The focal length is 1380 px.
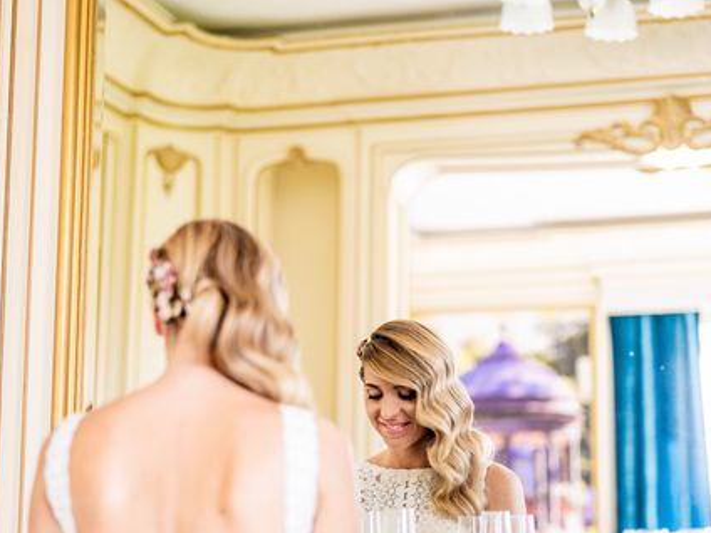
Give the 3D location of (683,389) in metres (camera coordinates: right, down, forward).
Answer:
(0.63, 0.24, 2.68)

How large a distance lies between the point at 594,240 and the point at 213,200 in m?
0.85

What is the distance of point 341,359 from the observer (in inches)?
115

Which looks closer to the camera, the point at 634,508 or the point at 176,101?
the point at 634,508

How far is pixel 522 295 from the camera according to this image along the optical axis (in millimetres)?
2951

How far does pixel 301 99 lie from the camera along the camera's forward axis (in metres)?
3.15

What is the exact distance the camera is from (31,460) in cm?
293

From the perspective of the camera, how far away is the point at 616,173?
2.93 m

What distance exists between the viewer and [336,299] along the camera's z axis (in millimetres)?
2956

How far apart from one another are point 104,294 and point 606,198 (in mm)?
1096

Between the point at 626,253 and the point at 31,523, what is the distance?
1335 mm

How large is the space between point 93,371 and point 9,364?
0.63 ft

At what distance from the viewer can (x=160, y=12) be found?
318cm

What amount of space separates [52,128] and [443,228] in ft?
2.91

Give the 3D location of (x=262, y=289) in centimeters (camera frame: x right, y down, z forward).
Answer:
(-14, 3, 205)

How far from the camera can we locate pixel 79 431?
6.76 feet

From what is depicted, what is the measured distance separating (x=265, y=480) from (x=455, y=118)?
1277mm

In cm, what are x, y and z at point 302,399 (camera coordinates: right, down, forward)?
(-8, 20, 208)

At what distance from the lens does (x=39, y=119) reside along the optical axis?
3.05 m
